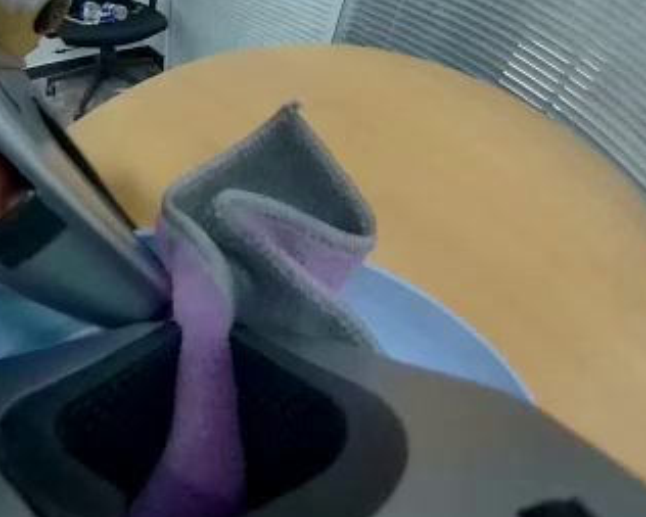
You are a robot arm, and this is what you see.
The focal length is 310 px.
Tell me how much more distant the surface at (385,48) is than the surface at (438,9).
About 12.7 cm
Compute the depth of the surface at (495,191) in camera coordinates.
About 27.2 cm
Say whether the surface at (348,82) is located less than 64 cm from the camera that shot this.
Yes
Who is nearer to the camera, the surface at (103,174) or the surface at (19,223)?
The surface at (19,223)
At what distance from the camera does the surface at (152,178) appear?
About 16.0 cm
Give the 3D distance separating the surface at (348,82) and the surface at (385,48).
About 55.5 cm
